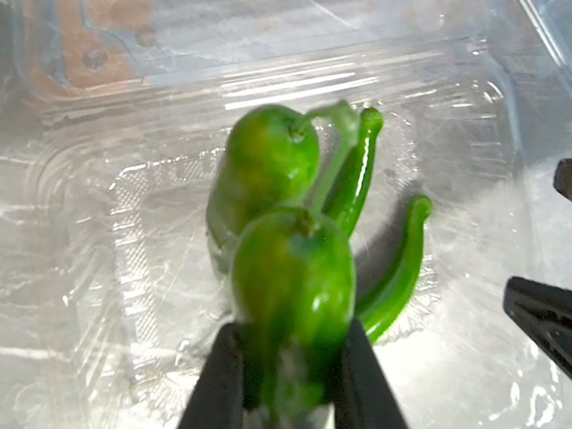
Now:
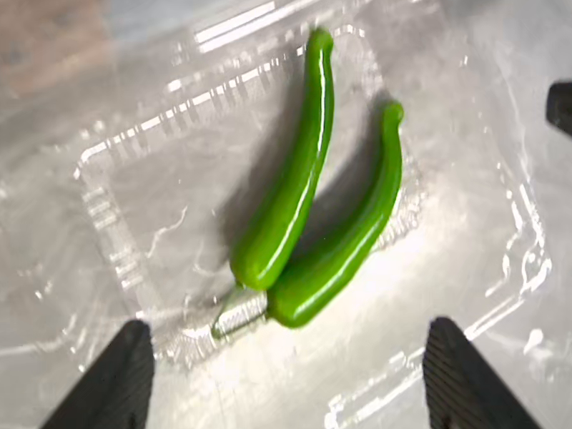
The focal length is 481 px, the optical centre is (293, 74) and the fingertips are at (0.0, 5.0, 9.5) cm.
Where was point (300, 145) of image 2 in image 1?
[327, 216]
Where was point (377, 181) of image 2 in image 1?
[395, 271]
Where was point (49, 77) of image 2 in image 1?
[114, 88]
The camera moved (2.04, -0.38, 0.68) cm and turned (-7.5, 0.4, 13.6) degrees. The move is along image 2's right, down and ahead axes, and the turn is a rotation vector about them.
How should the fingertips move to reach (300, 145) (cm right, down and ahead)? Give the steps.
Match in image 1: (327, 216)
Lens distortion: small
Without the rotation = (327, 216) rotated by (7.5, -0.4, -13.6) degrees = (347, 139)
Shift in x = 347 − 300 = 47 px
Pixels from centre = 347 − 293 = 54 px
Depth = (focal length × move right − pixels from centre × move ahead) / shift = (481 × 2.04 − 54 × 0.68) / 47 = (981.24 − 36.72) / 47 = 944.52 / 47 = 20.1 cm
Right of the camera ≈ 0.3 cm
Down from the camera ≈ 2.8 cm
From the fingertips = (right, down, depth) − fingertips = (0.3, 2.8, 20.1) − (0.0, 5.0, 9.5) = (0.3, -2.2, 10.6) cm
Is that point where the fingertips would close? no
